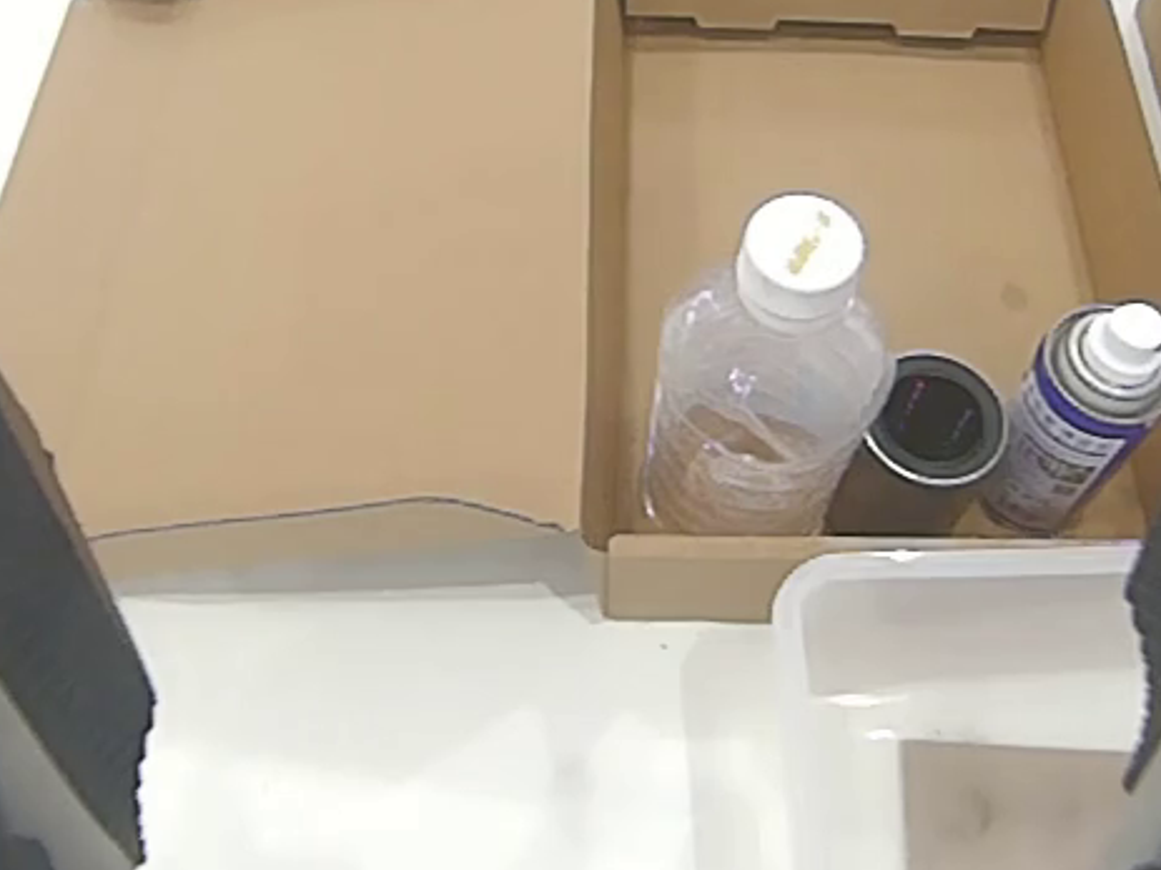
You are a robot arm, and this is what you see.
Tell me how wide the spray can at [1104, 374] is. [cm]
Roughly 4.1 cm.

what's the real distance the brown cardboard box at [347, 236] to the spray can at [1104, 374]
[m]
Just about 0.280 m.

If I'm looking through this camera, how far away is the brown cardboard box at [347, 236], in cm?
47.4 cm, roughly.

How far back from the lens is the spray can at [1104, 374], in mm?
Depth: 370 mm.

